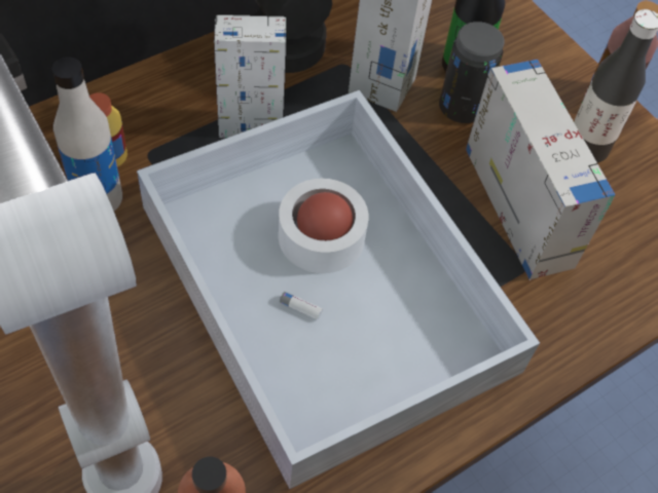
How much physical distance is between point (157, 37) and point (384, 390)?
71.2cm

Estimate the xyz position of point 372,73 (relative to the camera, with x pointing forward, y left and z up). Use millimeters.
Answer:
(1236, -58, 228)

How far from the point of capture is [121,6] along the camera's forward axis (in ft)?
4.469

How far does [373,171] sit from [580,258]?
0.282 m

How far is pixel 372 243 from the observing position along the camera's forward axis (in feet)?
3.782

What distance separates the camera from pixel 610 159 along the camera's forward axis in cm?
125.5

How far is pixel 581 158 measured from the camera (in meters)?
1.050

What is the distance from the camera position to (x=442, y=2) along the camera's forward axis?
1.397 meters

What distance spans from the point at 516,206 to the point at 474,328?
0.158m

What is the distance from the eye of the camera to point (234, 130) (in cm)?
121.8

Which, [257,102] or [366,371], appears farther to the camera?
[257,102]

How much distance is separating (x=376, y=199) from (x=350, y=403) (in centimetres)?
28.1

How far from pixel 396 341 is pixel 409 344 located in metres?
0.016

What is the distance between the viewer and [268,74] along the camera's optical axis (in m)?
1.131

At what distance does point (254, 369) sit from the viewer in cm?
105.1

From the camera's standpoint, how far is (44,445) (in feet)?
3.252

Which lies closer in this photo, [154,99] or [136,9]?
[154,99]

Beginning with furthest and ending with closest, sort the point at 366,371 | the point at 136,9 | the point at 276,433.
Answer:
the point at 136,9, the point at 366,371, the point at 276,433

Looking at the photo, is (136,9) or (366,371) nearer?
(366,371)

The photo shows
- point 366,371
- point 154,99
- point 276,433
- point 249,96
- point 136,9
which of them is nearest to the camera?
point 276,433

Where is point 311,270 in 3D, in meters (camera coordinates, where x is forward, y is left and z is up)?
(1.122, 0.022, -0.029)

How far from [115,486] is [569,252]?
0.577 metres

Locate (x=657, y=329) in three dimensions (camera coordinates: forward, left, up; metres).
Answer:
(1.118, -0.392, -0.099)
